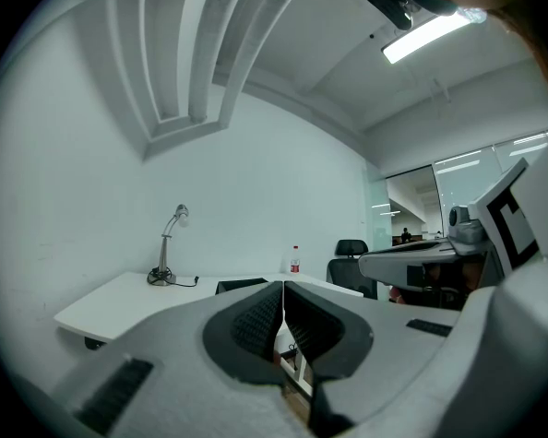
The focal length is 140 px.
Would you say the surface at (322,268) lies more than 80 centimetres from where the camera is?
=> Yes
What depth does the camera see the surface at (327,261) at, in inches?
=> 51.0 inches
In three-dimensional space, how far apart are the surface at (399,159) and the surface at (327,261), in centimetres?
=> 250.0 centimetres
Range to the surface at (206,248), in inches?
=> 33.5 inches
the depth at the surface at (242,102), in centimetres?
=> 106.7 centimetres
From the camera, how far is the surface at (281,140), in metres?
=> 1.208 metres
